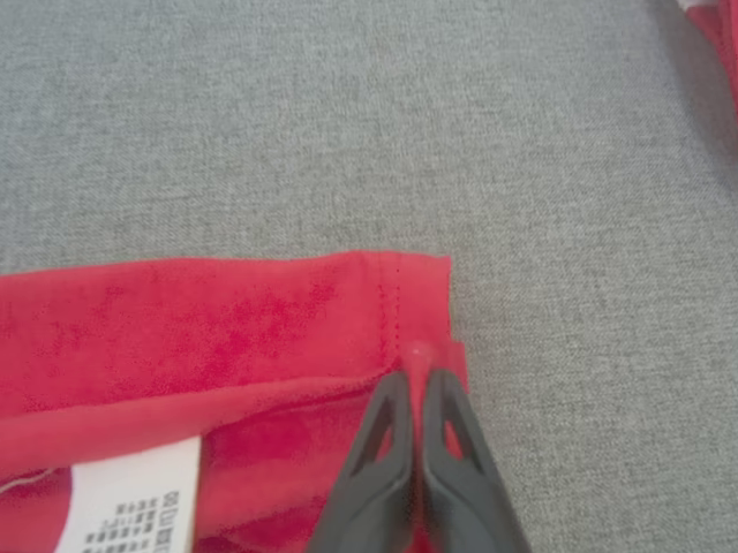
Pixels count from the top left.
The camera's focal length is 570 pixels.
Compute the depth difference, the spot at pixel (490, 51) minus the garment seen at (46, 342). Use inches. -> ~2.4 inches
Compute the depth difference, the spot at pixel (386, 63) minus the spot at pixel (542, 394). Use inches. -> ~2.3 inches
Compute the depth difference, the spot at pixel (266, 76) minus the spot at pixel (622, 460). Use inches. -> ~2.6 inches
depth of the spot at pixel (323, 173) relative to the spot at pixel (682, 528), how much more
Use inches. -> ~2.1 inches
